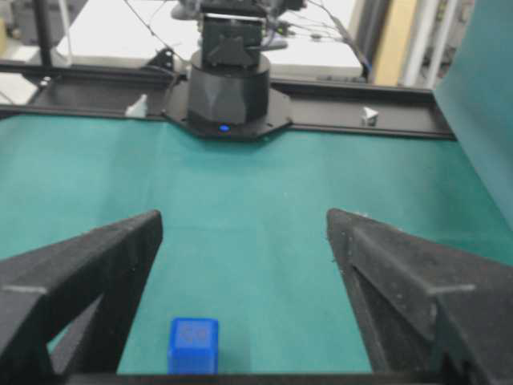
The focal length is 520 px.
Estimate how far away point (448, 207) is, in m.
0.667
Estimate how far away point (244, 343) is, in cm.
46.7
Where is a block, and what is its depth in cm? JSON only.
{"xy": [194, 345], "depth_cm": 38.7}
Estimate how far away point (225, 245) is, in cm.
56.7
